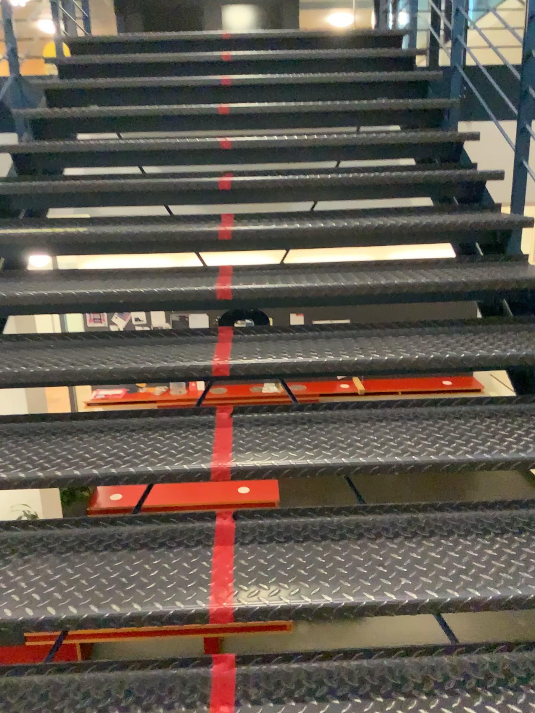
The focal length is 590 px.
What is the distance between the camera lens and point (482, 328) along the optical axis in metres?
1.88

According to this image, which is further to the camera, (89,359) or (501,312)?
(501,312)

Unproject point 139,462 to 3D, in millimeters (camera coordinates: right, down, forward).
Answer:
(-317, 284, 1477)

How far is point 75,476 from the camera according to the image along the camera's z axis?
1.44 meters

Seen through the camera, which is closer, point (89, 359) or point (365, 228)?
point (89, 359)

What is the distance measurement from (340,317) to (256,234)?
552 millimetres

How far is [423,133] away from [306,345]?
62.2 inches

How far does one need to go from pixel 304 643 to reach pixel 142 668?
0.34m

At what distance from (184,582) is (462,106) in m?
2.60

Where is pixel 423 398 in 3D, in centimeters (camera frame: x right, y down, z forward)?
(46, 15, 175)

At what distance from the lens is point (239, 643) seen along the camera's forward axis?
4.06 feet

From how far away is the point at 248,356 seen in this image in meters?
1.74

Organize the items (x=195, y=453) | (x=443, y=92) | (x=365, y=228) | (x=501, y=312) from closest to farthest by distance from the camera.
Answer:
(x=195, y=453)
(x=501, y=312)
(x=365, y=228)
(x=443, y=92)

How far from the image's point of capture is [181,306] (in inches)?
79.7

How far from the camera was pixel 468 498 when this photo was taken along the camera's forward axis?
4.93ft

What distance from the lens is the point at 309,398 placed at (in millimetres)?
1750

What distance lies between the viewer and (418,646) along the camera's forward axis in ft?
4.21

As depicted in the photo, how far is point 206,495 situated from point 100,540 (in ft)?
0.91

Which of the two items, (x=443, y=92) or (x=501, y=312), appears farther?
(x=443, y=92)

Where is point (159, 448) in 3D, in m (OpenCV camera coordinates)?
(-0.28, 0.26, 1.54)

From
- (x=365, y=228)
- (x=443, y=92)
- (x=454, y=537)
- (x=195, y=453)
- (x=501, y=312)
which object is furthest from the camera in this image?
(x=443, y=92)

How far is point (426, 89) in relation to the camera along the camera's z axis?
304cm

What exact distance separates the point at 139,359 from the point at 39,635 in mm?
770
